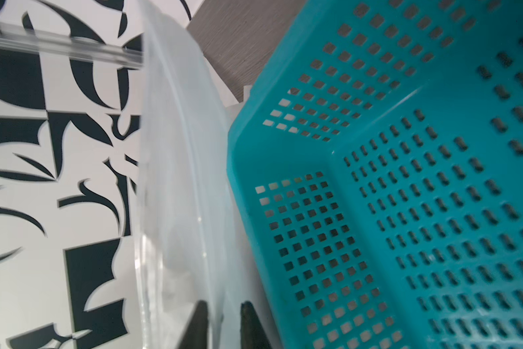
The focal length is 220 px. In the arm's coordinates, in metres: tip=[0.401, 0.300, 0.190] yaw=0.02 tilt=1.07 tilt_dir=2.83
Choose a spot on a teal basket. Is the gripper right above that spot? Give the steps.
Teal basket: at (395, 158)
Spot straight below the gripper: (413, 234)
Offset right in the picture ≈ -0.019 m
Offset up in the picture ≈ 0.055 m
Picture right, in the arm's axes = (cos(yaw), sin(yaw)) = (cos(0.02), sin(0.02)) = (1.000, 0.020)
Picture up, in the arm's axes = (-sin(yaw), cos(yaw)) = (-0.020, 1.000)
Move = offset right * picture right + offset up * picture up = -0.019 * (1.000, 0.020) + 0.055 * (-0.020, 1.000) = (-0.020, 0.055) m
New position = tip + move = (0.401, 0.300) + (-0.020, 0.055) = (0.381, 0.355) m
Length of the move = sqrt((-0.020)^2 + 0.055^2) = 0.059 m
Lined up (within 0.02 m)? 0.059 >= 0.02, so no
